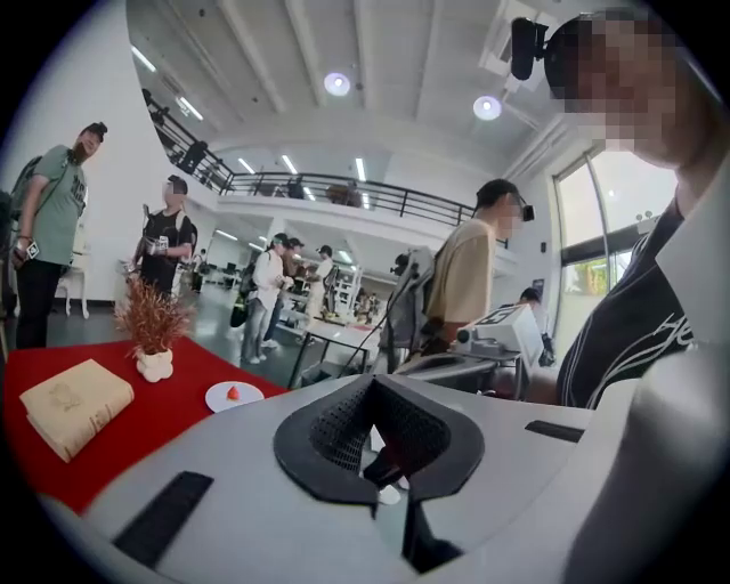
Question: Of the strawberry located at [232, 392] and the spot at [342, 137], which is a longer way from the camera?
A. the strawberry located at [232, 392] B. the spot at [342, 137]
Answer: B

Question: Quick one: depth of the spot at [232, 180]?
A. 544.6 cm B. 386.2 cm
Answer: B

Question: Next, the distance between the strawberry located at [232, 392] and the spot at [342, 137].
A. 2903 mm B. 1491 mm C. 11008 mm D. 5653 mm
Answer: D

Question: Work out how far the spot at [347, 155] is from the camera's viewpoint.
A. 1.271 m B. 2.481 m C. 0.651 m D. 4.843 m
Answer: D

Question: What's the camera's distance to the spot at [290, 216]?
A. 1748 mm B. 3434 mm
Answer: B

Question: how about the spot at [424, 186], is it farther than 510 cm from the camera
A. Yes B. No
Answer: B

